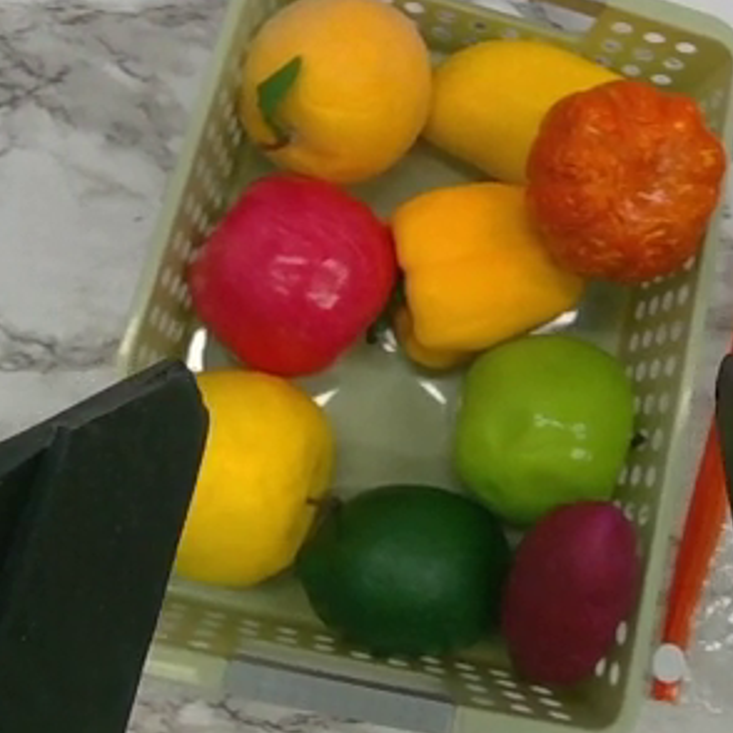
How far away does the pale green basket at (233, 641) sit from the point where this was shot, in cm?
I'd say 34.7cm.
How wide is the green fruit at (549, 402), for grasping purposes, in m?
Looks like 0.067m.
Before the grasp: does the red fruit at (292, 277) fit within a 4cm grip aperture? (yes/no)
No.
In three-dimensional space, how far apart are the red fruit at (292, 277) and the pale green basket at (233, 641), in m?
Around 0.132m, point to point.
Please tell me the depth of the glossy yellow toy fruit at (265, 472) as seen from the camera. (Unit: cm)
Its depth is about 35.0cm.
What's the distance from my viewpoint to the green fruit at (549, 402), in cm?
It's 37.7cm away.
